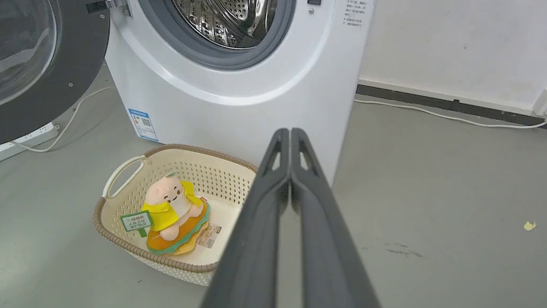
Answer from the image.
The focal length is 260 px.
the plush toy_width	13 cm
